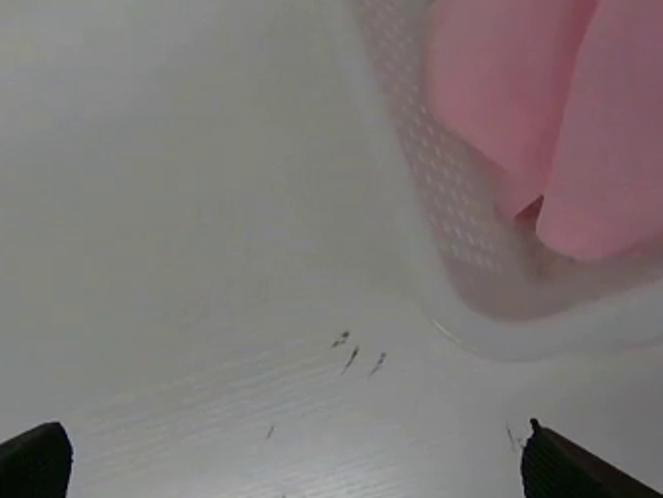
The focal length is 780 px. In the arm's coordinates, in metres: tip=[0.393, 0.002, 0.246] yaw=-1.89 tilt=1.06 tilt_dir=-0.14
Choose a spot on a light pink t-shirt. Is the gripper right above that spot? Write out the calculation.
Light pink t-shirt: pixel (644, 54)
Going straight down, the gripper lands at: (462, 460)
Gap right in the picture ≈ 0.079 m
Gap up in the picture ≈ 0.133 m
Picture right, in the arm's axes = (cos(yaw), sin(yaw)) = (cos(-1.89), sin(-1.89)) = (-0.314, -0.949)
Picture up, in the arm's axes = (-sin(yaw), cos(yaw)) = (0.949, -0.314)
Move = gap right × picture right + gap up × picture up = 0.079 × (-0.314, -0.949) + 0.133 × (0.949, -0.314) = (0.101, -0.117) m
Target = tip + move = (0.393, 0.002) + (0.101, -0.117) = (0.494, -0.115) m
Distance to move = √(0.101² + (-0.117)²) = 0.155 m
Lined up (within 0.02 m)? 0.155 ≥ 0.02, so no
